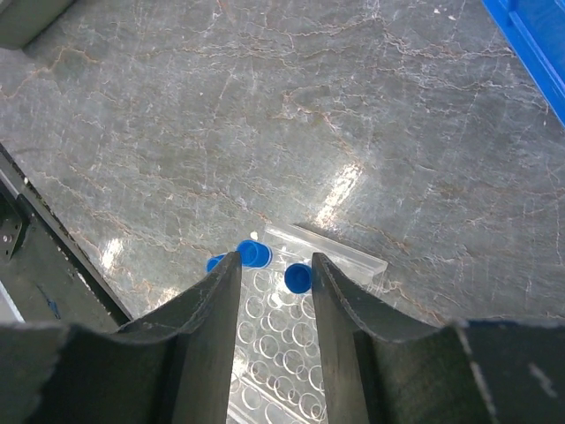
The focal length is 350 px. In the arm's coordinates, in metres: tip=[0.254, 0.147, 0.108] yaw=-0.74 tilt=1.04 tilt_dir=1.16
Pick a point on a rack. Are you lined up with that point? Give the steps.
Rack: pixel (292, 344)
Going straight down, the gripper lands at: (292, 259)
Error right in the image ≈ -0.042 m
Error up in the image ≈ -0.065 m
Image right, in the arm's axes = (cos(yaw), sin(yaw)) = (cos(-0.74), sin(-0.74)) = (0.738, -0.674)
Image up, in the arm's axes = (-sin(yaw), cos(yaw)) = (0.674, 0.738)
Move = error right × image right + error up × image up = -0.042 × (0.738, -0.674) + (-0.065) × (0.674, 0.738) = (-0.075, -0.020) m
Target = tip + move = (0.254, 0.147) + (-0.075, -0.020) = (0.179, 0.127) m
Length of the move = √((-0.075)² + (-0.020)²) = 0.078 m
Lined up (within 0.02 m)? 0.078 ≥ 0.02, so no
